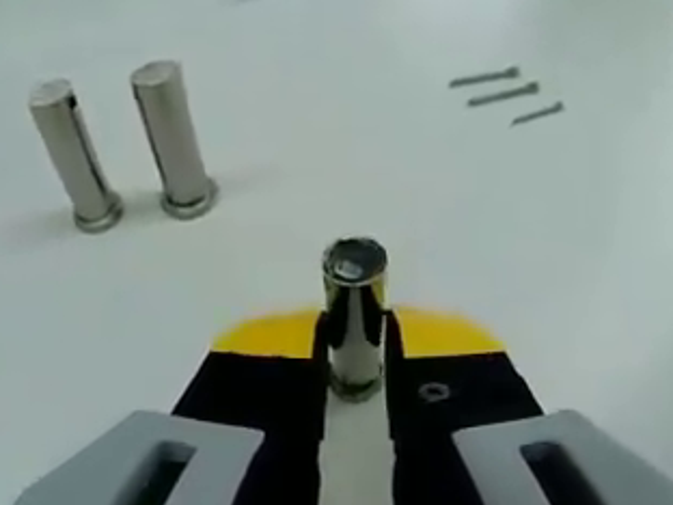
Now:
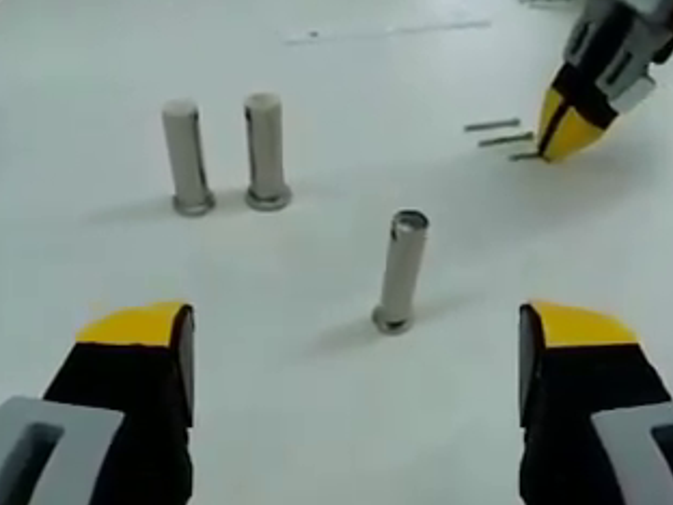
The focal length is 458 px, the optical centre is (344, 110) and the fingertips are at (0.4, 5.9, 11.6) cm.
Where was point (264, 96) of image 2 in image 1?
[153, 67]
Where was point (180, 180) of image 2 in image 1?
[73, 188]
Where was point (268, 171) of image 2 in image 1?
[177, 167]
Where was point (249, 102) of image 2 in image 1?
[136, 78]
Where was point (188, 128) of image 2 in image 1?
[66, 119]
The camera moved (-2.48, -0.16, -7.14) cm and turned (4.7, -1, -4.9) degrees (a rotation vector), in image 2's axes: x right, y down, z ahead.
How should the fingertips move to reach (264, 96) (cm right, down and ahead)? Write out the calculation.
Match in image 1: (153, 67)
Lens distortion: small
Without the rotation = (153, 67) rotated by (-4.7, 1, 4.9) degrees = (166, 89)
Shift in x = 166 - 264 = -98 px
Pixels from centre = 166 - 344 = -178 px
Depth = (focal length * move right - pixels from centre * move ahead) / shift = (458 * (-2.48) - (-178) * (-7.14)) / (-98) = (-1135.84 - 1270.92) / (-98) = -2406.76 / (-98) = 24.6 cm
Right of the camera = (x - centre x) * depth / focal length = (264 - 344) * 24.6 / 458 = -4.3 cm
Down from the camera = (y - centre y) * depth / focal length = (96 - 110) * 24.6 / 458 = -0.8 cm
From the fingertips = (right, down, depth) - fingertips = (-4.3, -0.8, 24.6) - (0.4, 5.9, 11.6) = (-4.7, -6.7, 13.0) cm
Between the fingers? no
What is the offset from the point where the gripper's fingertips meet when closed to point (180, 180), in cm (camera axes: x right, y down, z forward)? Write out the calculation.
Match in image 1: (73, 188)
Lens distortion: too large to triangulate
Depth by eye ~ 23.8 cm
Right of the camera ~ -9.0 cm
Down from the camera ~ 3.8 cm
From the fingertips = (right, down, depth) - fingertips = (-9.0, 3.8, 23.8) - (0.4, 5.9, 11.6) = (-9.4, -2.1, 12.2) cm
Between the fingers? no
